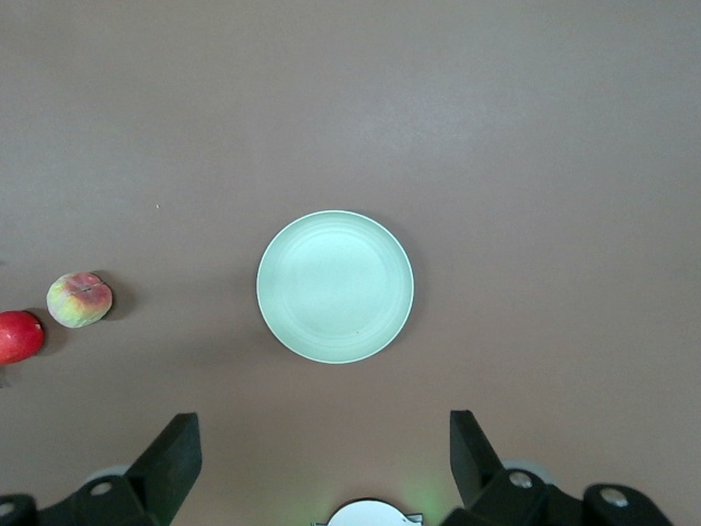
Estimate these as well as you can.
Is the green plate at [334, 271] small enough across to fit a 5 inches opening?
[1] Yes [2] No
[2]
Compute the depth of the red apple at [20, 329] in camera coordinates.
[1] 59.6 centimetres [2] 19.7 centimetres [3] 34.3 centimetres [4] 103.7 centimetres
[1]
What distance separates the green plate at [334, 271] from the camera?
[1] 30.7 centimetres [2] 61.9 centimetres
[2]
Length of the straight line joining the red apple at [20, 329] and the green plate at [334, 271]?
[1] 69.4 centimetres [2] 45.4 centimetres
[2]
